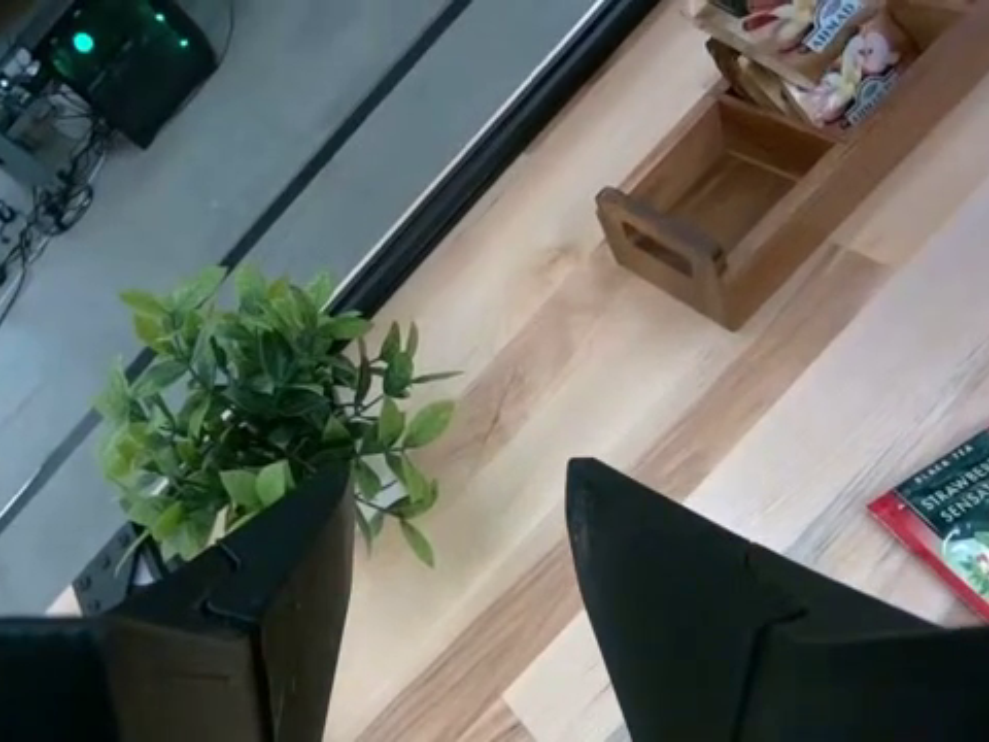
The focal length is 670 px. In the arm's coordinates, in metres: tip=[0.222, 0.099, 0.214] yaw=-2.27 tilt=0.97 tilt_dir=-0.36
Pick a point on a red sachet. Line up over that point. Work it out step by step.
Red sachet: pixel (987, 514)
Spot straight below the gripper: (659, 669)
Gap right in the image ≈ 0.129 m
Gap up in the image ≈ 0.046 m
Image right, in the arm's axes = (cos(yaw), sin(yaw)) = (cos(-2.27), sin(-2.27)) = (-0.644, -0.765)
Image up, in the arm's axes = (-sin(yaw), cos(yaw)) = (0.765, -0.644)
Move = gap right × image right + gap up × image up = 0.129 × (-0.644, -0.765) + 0.046 × (0.765, -0.644) = (-0.048, -0.128) m
New position = tip + move = (0.222, 0.099) + (-0.048, -0.128) = (0.174, -0.029) m
Distance to move = √((-0.048)² + (-0.128)²) = 0.137 m
Lined up to begin with (within 0.02 m)? 0.137 ≥ 0.02, so no
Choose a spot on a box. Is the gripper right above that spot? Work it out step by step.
Box: pixel (709, 196)
Spot straight below the gripper: (659, 669)
Gap right in the image ≈ 0.071 m
Gap up in the image ≈ 0.227 m
Image right, in the arm's axes = (cos(yaw), sin(yaw)) = (cos(-2.27), sin(-2.27)) = (-0.644, -0.765)
Image up, in the arm's axes = (-sin(yaw), cos(yaw)) = (0.765, -0.644)
Move = gap right × image right + gap up × image up = 0.071 × (-0.644, -0.765) + 0.227 × (0.765, -0.644) = (0.128, -0.201) m
New position = tip + move = (0.222, 0.099) + (0.128, -0.201) = (0.350, -0.102) m
Distance to move = √(0.128² + (-0.201)²) = 0.238 m
Lined up (within 0.02 m)? 0.238 ≥ 0.02, so no
